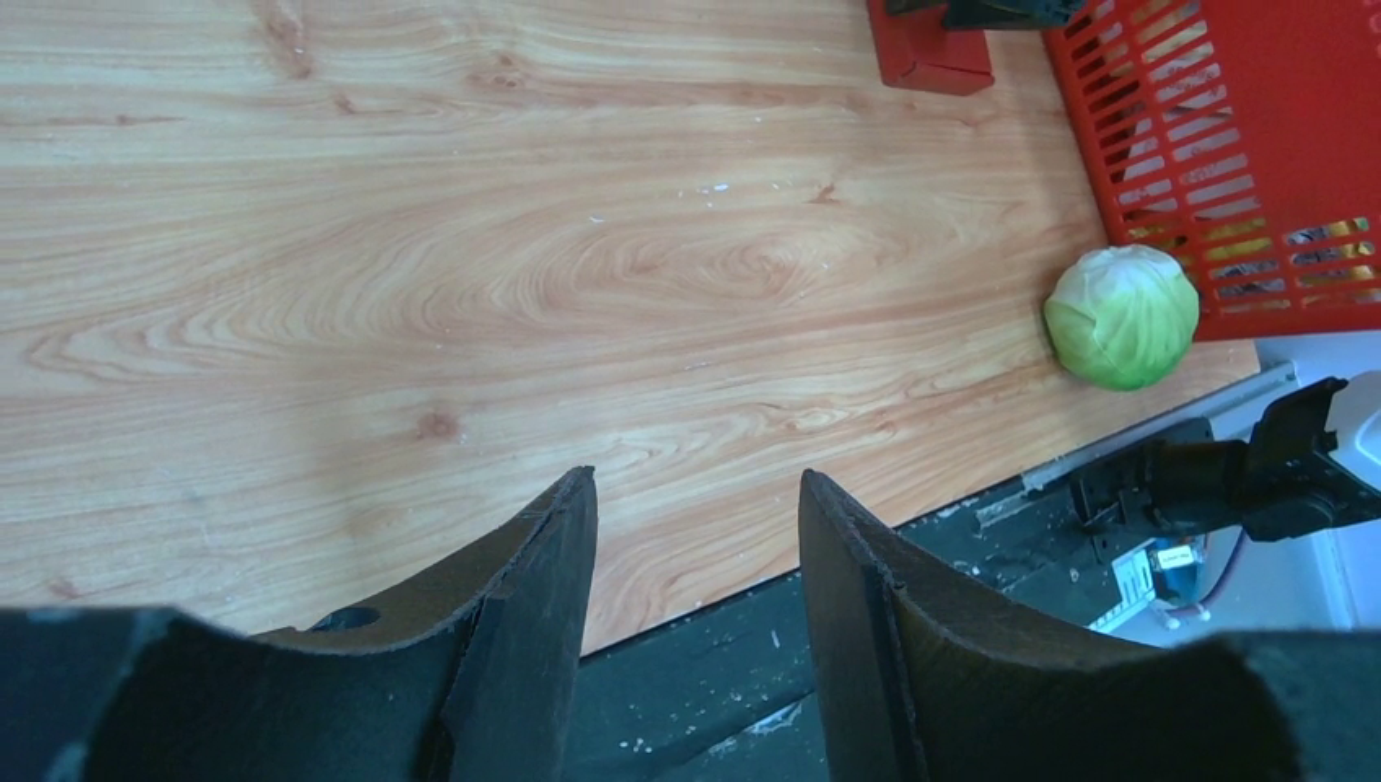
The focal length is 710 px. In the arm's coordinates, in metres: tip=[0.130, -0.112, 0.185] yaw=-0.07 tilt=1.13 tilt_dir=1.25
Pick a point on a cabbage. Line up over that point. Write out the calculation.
Cabbage: at (1124, 300)
Going straight down, the gripper lands at: (499, 498)
Gap right in the picture ≈ 0.377 m
Gap up in the picture ≈ 0.136 m
Picture right, in the arm's axes = (cos(yaw), sin(yaw)) = (cos(-0.07), sin(-0.07)) = (0.998, -0.070)
Picture up, in the arm's axes = (-sin(yaw), cos(yaw)) = (0.070, 0.998)
Move = gap right * picture right + gap up * picture up = 0.377 * (0.998, -0.070) + 0.136 * (0.070, 0.998) = (0.386, 0.109) m
Target = tip + move = (0.130, -0.112) + (0.386, 0.109) = (0.516, -0.003) m
Distance to move = sqrt(0.386^2 + 0.109^2) = 0.401 m
Lined up to begin with (within 0.02 m)? 0.401 >= 0.02, so no
